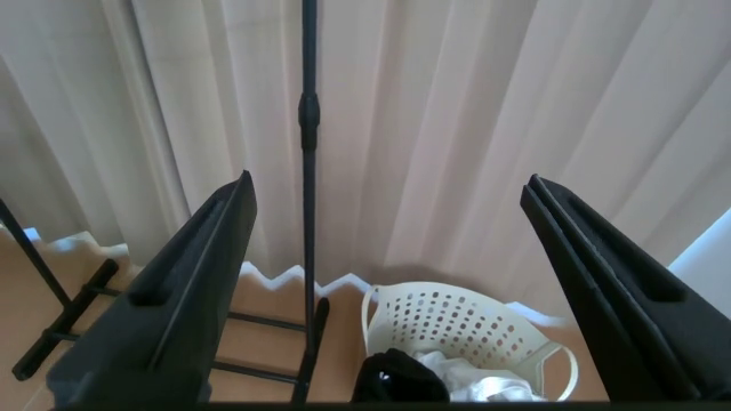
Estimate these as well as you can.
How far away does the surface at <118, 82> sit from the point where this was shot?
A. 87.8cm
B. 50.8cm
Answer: A.
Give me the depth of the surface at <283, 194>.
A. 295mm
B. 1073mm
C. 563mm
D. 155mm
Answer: B.
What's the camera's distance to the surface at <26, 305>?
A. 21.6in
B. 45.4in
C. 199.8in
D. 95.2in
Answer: B.
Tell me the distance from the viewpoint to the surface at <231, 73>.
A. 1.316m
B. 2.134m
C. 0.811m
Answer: C.
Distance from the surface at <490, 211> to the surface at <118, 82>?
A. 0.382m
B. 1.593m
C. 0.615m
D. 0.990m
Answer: D.
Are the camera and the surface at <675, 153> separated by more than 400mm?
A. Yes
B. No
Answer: A.
